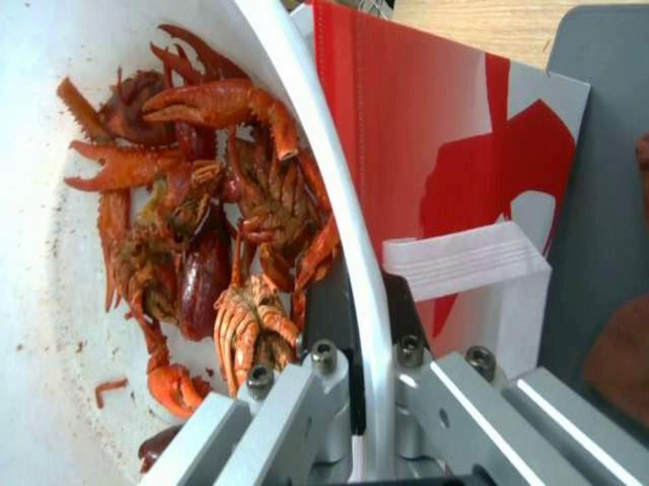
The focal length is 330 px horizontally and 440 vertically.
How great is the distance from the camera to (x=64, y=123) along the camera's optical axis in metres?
0.187

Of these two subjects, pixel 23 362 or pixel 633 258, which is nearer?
pixel 23 362

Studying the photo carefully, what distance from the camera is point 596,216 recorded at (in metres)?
0.310

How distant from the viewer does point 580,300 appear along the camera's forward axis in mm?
321

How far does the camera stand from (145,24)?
16.2 centimetres

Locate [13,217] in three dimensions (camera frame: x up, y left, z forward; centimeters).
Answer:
(1.1, 18.0, 18.9)

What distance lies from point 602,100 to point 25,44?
0.431 meters

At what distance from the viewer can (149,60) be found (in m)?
0.173

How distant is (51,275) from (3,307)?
2.6 centimetres

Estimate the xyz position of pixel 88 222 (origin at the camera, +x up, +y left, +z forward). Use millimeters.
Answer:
(9, 145, 201)

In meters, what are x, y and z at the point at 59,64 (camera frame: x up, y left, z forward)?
(0.071, 0.140, 0.173)

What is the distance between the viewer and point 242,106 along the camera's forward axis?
0.523 ft

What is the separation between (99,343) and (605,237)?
42.1 cm

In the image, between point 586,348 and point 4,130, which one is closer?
point 4,130

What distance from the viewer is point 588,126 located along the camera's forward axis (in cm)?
31.3

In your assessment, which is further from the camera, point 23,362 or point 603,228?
point 603,228

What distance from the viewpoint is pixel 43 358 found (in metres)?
0.204

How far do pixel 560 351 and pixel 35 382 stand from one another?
442mm

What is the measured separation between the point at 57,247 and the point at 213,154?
11.6 centimetres

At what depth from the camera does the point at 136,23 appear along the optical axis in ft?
0.533

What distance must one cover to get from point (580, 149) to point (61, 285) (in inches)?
17.29
